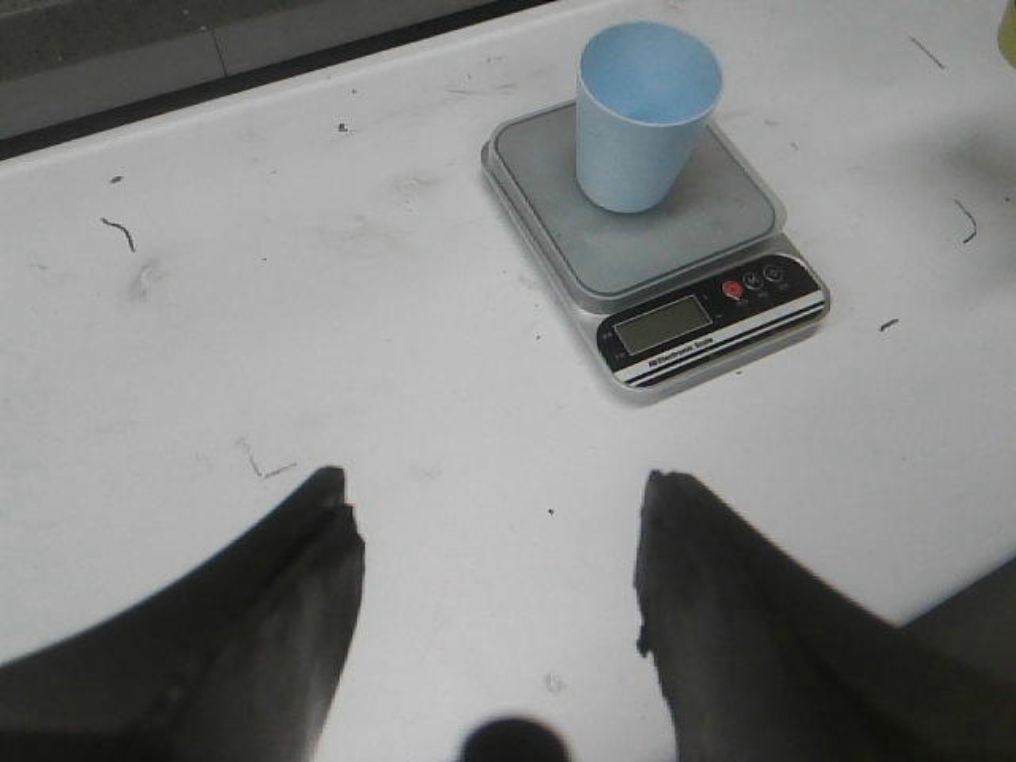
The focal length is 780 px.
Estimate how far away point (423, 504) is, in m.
0.40
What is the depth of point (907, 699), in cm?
6.6
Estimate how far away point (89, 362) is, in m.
0.43
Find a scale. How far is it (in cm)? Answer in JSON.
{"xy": [686, 289], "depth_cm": 45.2}
